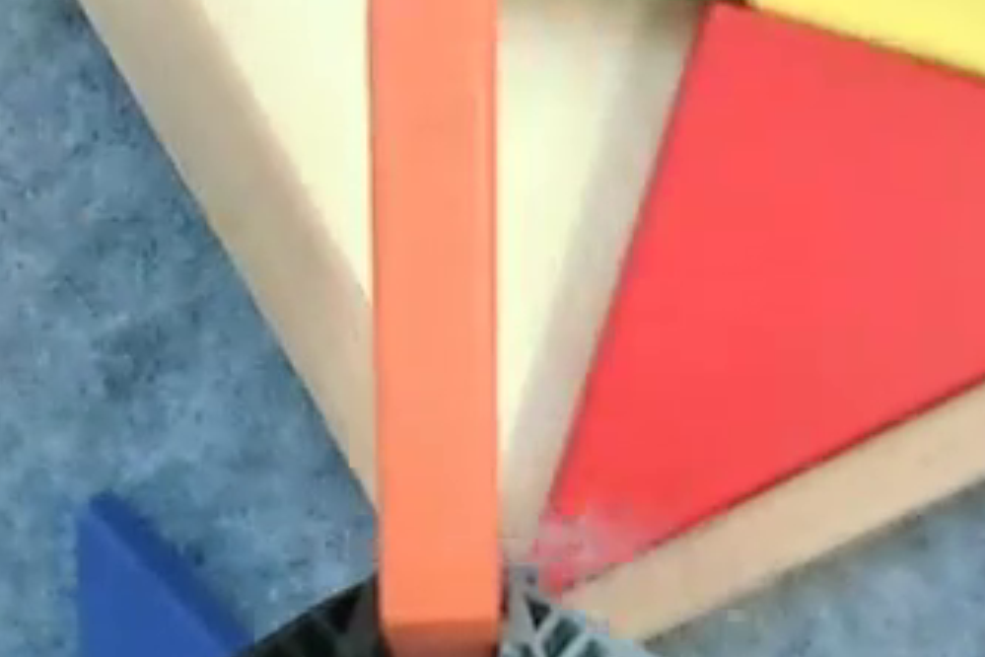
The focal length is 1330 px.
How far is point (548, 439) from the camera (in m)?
0.15
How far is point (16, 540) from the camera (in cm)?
16.4
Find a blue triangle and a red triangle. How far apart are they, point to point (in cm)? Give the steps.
Blue triangle: at (152, 628), depth ≈ 15.6 cm
Red triangle: at (877, 226), depth ≈ 13.9 cm
Offset in the image plane ≈ 9.1 cm
Depth offset = 15.6 − 13.9 = 1.7 cm
Distance = √(offset in the image plane² + depth offset²) = √(9.1² + 1.7²) = 9.3 cm
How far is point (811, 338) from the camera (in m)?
0.14
